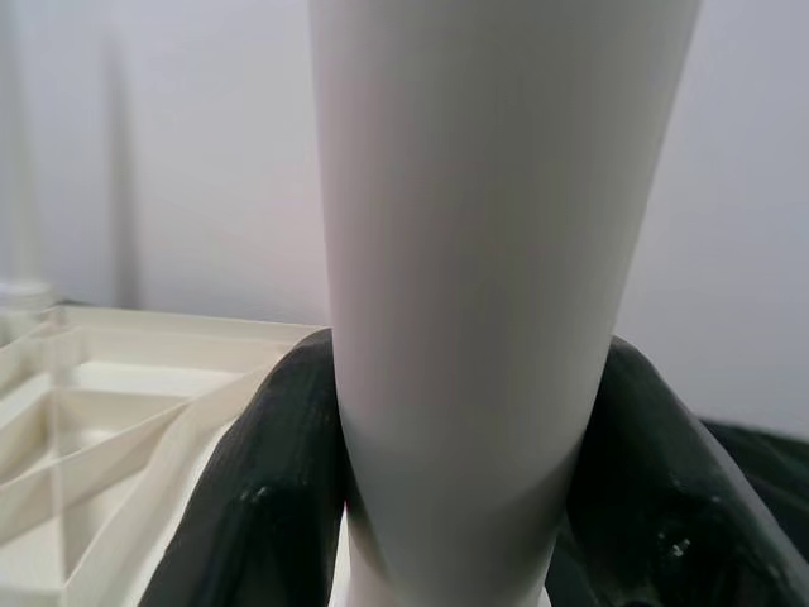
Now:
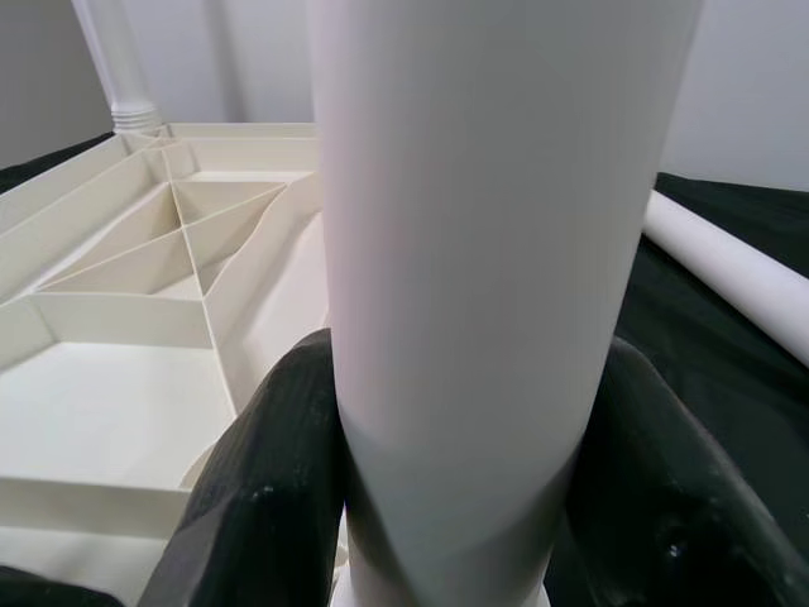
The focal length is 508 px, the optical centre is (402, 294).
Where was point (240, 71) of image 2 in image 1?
[156, 258]
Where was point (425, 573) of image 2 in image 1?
moved
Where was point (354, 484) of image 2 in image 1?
on the gripper
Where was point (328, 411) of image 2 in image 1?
on the gripper
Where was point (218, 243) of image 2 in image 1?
[95, 479]
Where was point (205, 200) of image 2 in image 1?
[89, 416]
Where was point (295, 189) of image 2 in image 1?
[201, 409]
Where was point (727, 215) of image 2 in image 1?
hidden
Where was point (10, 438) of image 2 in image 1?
out of view
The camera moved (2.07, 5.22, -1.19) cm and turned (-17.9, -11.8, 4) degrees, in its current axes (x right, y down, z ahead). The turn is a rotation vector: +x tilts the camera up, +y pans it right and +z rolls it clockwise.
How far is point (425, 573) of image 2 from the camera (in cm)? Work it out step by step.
In image 1: it moved, so can't triangulate
Estimated depth ≈ 6.8 cm
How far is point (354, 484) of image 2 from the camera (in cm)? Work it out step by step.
In image 1: it moves with the camera, so can't triangulate
Estimated depth ≈ 6.8 cm
